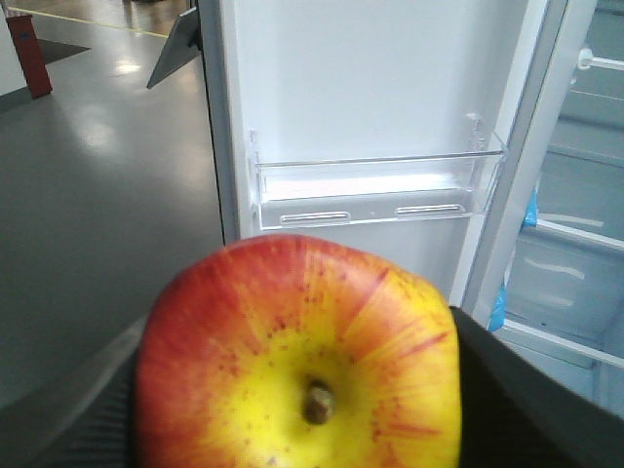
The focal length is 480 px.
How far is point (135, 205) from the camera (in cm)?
251.3
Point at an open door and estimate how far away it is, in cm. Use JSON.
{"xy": [370, 88], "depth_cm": 55.8}
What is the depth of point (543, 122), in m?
0.578
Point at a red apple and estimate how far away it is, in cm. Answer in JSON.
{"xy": [296, 360], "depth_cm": 8.8}
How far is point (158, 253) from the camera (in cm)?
219.6
